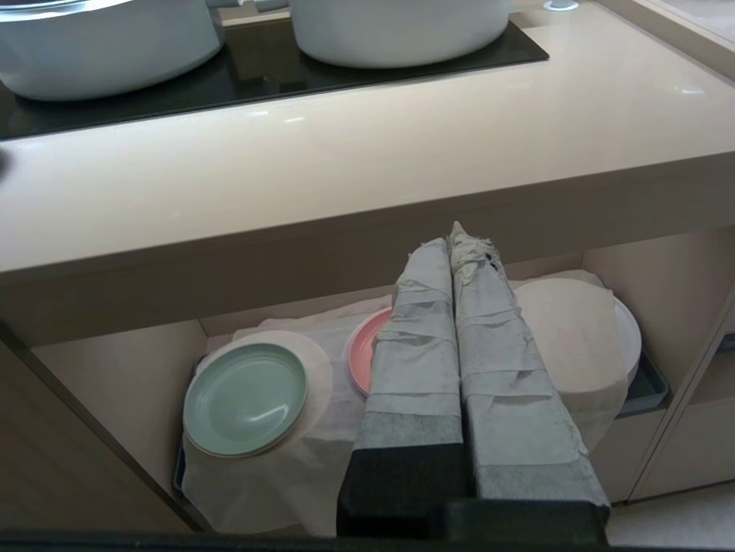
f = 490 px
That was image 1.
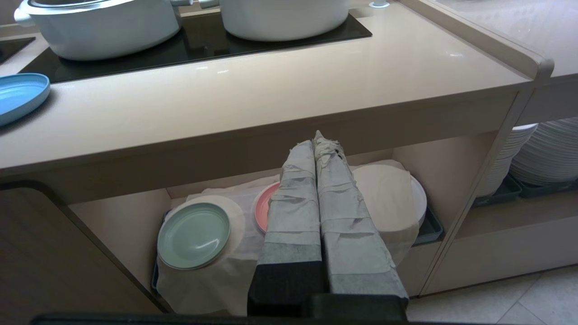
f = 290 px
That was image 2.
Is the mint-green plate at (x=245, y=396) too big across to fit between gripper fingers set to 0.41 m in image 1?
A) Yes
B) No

B) No

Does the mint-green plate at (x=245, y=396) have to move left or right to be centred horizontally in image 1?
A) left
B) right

B) right

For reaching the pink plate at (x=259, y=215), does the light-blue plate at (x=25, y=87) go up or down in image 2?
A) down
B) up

A) down

